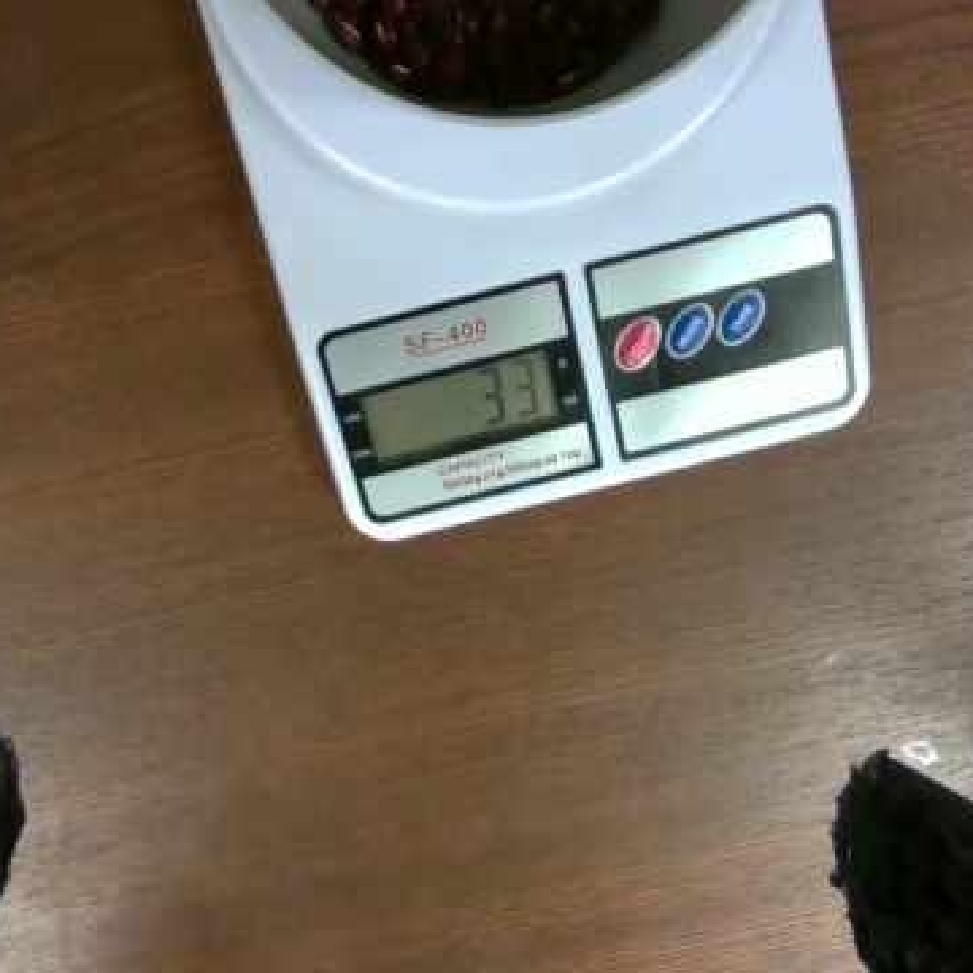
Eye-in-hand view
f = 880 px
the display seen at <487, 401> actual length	0.05 m
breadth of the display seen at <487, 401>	0.02 m
